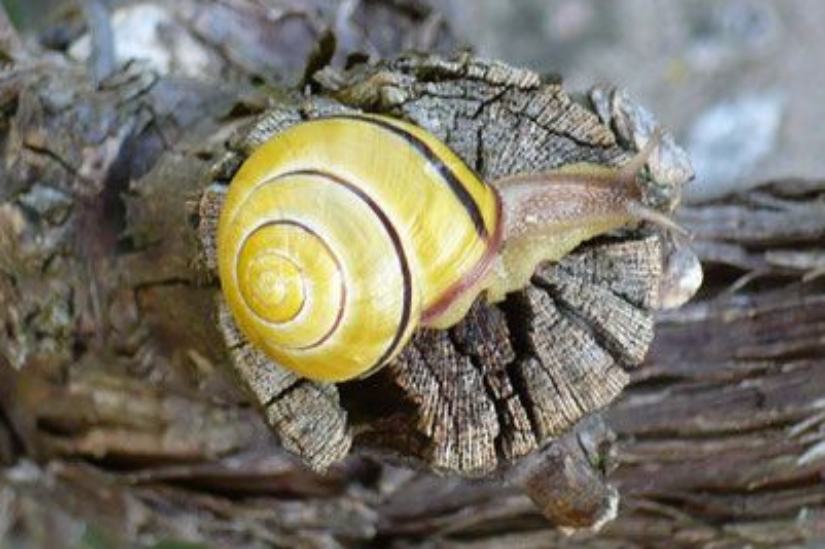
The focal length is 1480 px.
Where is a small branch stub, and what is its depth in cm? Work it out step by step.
Location: (521, 301)
Endpoints: (221, 325), (677, 198)
Size in the image = sqrt((677 - 221)^2 + (325 - 198)^2) = 473 px
True size ≈ 3.5 cm
Distance = focal length * true size / size in the image = 1480 * 3.5 / 473 = 11.0 cm
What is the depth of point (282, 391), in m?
0.111
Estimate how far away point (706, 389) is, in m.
0.125
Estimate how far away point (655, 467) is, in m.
0.127
